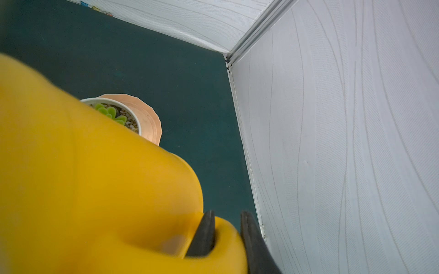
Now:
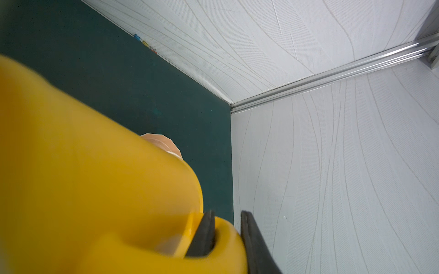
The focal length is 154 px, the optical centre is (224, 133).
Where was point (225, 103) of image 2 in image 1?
[217, 54]
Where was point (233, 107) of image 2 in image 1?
[230, 57]
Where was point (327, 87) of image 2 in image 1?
out of view
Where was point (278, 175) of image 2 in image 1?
[291, 114]
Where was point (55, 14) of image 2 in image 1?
out of view
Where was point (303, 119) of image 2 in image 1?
[310, 29]
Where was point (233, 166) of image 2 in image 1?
[244, 122]
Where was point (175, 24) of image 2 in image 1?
out of view
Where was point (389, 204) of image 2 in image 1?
out of view
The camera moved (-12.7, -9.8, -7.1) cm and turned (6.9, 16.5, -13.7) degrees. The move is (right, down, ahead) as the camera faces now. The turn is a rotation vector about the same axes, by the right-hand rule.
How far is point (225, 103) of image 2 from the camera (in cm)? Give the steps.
Same point in image 1: (217, 54)
Lens distortion: small, but non-square pixels can throw off triangulation
Estimated depth ≈ 60.2 cm
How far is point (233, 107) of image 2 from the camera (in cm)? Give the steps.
Same point in image 1: (230, 57)
Lens distortion: small, but non-square pixels can throw off triangulation
Estimated depth ≈ 63.4 cm
